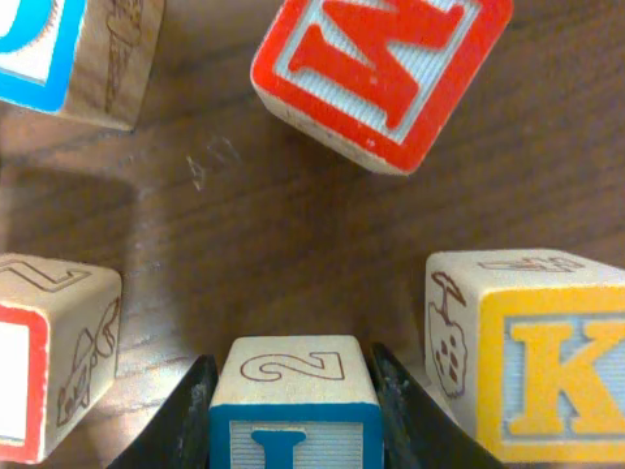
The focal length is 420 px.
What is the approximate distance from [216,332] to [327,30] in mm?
71

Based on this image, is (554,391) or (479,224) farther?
(479,224)

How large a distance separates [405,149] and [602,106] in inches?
2.40

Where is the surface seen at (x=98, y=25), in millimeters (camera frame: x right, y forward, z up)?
(-35, 66, 34)

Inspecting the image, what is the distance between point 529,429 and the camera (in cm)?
7.2

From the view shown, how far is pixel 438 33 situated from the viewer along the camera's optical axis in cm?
6.3

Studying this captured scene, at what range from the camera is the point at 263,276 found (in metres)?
0.10

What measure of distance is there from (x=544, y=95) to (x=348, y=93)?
5.7cm

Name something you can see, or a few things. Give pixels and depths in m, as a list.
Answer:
- blue-lettered block (293, 411): 0.070 m

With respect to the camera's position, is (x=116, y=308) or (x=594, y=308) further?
(x=116, y=308)

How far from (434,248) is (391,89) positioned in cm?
4.7

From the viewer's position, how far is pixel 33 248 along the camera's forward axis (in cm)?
9.7

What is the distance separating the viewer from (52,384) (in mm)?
72

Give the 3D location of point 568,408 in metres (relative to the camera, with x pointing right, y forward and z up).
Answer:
(0.042, 0.072, -0.028)

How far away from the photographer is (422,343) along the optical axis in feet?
0.34

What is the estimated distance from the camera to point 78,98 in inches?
2.64

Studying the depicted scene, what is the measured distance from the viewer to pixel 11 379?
70mm
